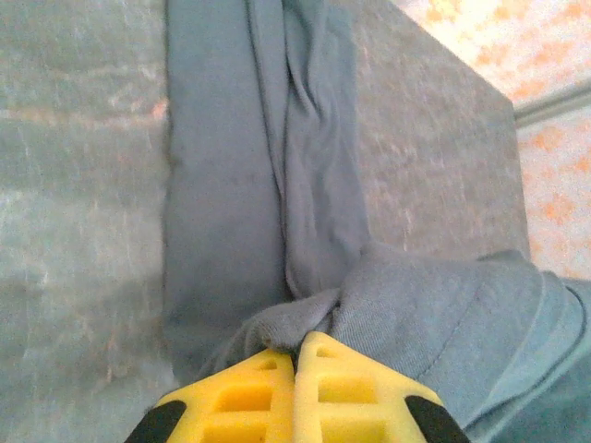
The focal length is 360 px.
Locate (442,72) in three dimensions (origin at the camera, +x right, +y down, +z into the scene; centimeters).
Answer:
(23.0, -22.8, 54.8)

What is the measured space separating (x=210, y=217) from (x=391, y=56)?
1.130ft

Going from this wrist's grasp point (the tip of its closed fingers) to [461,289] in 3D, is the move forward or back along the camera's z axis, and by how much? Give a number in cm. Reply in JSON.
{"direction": "forward", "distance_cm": 4.2}

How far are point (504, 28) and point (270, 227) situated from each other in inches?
19.56

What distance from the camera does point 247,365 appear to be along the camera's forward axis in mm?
77

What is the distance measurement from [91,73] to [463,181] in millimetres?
482

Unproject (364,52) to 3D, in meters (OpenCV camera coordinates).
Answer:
(0.088, -0.205, 0.435)

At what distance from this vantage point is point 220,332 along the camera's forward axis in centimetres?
26.1

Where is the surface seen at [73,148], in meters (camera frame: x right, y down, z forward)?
(-0.138, -0.047, 0.229)

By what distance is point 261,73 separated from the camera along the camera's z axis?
33.1 cm

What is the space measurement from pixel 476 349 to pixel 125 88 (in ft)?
0.86

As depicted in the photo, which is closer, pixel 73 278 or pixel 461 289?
pixel 461 289

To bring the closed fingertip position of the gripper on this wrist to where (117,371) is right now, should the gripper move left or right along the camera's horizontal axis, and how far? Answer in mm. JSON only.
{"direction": "left", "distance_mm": 108}

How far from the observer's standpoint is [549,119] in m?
0.70

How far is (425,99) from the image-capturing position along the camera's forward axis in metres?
0.50

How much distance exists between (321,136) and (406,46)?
23.9cm

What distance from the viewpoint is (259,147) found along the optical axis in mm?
317

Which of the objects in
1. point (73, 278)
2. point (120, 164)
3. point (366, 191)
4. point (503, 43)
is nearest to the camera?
point (73, 278)

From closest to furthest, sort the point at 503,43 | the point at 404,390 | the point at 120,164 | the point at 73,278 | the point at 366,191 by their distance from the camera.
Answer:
the point at 404,390
the point at 73,278
the point at 120,164
the point at 366,191
the point at 503,43

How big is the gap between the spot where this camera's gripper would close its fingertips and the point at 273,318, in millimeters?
11

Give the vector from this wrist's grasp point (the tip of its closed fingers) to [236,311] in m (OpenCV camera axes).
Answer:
(-0.042, 0.033, 0.182)

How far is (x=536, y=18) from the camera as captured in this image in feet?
1.69

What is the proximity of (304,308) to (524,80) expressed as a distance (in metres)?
0.73

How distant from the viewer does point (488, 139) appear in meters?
0.60

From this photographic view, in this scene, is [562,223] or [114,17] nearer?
[114,17]

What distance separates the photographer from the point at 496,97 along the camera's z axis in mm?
658
